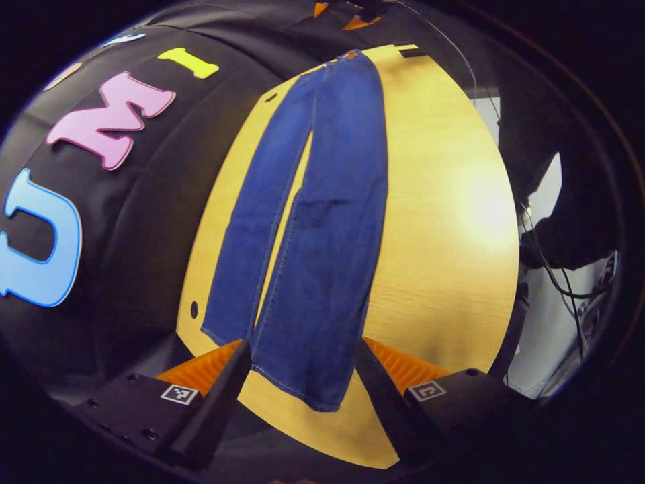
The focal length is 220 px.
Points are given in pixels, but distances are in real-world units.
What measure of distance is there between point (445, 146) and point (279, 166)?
29.8cm

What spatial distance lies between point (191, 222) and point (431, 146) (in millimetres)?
624

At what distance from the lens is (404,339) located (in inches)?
6.86

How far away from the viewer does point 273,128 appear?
0.472m

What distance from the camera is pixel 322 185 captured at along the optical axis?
0.298m

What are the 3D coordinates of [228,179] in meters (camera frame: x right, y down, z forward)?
(-0.269, -0.207, 0.556)

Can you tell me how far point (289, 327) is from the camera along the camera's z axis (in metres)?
0.253

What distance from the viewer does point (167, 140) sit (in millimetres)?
430

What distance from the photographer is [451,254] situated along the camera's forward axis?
17.6 cm

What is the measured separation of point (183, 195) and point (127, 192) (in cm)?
17.9

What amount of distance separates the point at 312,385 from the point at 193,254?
20.48 inches

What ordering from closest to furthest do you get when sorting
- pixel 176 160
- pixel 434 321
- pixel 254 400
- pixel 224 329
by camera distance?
pixel 434 321 < pixel 254 400 < pixel 224 329 < pixel 176 160

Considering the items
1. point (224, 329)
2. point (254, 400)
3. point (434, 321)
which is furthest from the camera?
point (224, 329)

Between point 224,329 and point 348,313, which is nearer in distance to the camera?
point 348,313

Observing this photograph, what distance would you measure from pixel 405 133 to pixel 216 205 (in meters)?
0.509

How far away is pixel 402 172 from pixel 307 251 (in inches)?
6.46

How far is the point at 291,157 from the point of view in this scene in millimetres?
372

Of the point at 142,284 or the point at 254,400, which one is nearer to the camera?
the point at 254,400

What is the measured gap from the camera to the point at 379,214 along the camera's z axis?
9.07 inches

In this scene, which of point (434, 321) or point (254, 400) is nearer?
point (434, 321)

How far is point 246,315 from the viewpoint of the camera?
0.312 metres

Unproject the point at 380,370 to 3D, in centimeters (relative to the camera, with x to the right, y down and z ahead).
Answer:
(3.3, 7.7, 9.3)

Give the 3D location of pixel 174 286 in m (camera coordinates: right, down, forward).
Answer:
(-0.426, 0.147, 0.503)
